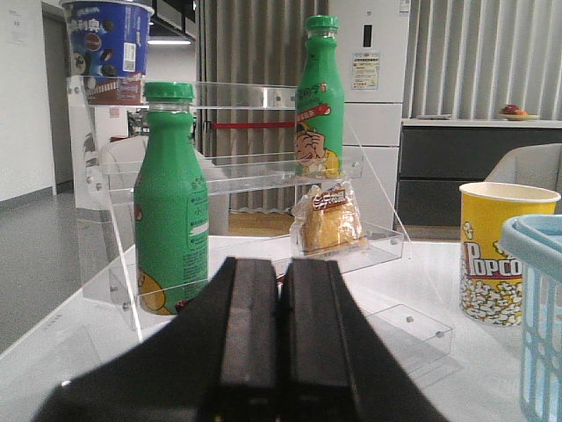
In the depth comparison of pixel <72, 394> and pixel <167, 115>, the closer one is pixel <72, 394>.
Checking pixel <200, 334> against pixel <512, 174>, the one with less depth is pixel <200, 334>.
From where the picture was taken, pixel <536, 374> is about 15 inches away.
